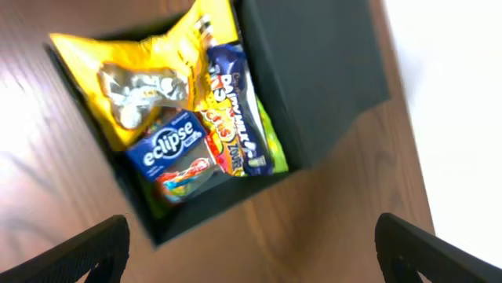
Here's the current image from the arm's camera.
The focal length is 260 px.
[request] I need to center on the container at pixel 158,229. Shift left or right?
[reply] Confirmed: left.
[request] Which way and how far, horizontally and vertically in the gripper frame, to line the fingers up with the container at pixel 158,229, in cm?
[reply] Go 9.8 cm left and 12.8 cm down.
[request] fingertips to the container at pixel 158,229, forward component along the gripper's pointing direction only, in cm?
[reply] About 13.5 cm, forward only.
